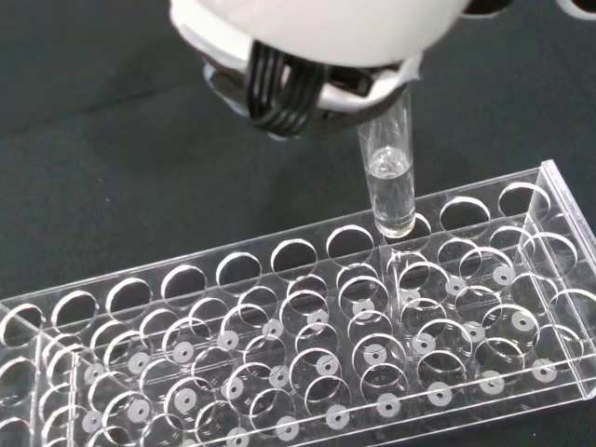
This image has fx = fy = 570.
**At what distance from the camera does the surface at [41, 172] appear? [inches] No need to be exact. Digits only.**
15

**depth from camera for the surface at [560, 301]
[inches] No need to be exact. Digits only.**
10

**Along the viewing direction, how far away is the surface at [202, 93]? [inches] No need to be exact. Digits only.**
15

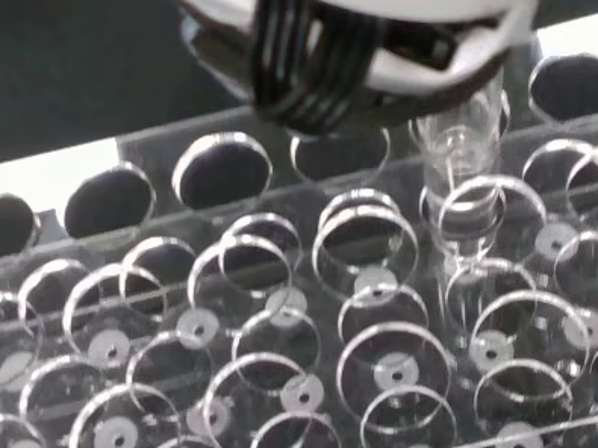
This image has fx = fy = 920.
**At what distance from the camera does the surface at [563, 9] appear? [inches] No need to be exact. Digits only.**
11

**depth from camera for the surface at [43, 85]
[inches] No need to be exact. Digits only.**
12

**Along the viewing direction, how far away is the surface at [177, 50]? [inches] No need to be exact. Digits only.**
12

